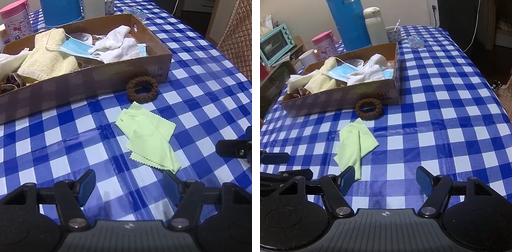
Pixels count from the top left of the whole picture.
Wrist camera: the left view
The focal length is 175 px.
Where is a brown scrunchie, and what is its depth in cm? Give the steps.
Location: (142, 90)
Edges: (139, 76), (145, 102)
Size in pixels = √((145 - 139)² + (102 - 76)²) = 27 px
Real size ≈ 4.6 cm
Distance from the camera = focal length · real size / size in pixels = 175 · 4.6 / 27 = 29.8 cm
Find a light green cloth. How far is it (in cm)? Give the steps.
Location: (150, 138)
Edges: (116, 120), (174, 153)
Size in pixels = √((174 - 116)² + (153 - 120)²) = 67 px
Real size ≈ 10.2 cm
Distance from the camera = focal length · real size / size in pixels = 175 · 10.2 / 67 = 26.6 cm
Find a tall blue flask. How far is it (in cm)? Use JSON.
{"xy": [59, 3], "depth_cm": 37.2}
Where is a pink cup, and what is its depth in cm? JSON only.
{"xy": [16, 21], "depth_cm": 35.8}
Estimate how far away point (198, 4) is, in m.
2.454
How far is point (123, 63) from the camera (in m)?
0.258
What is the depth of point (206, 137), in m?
0.265
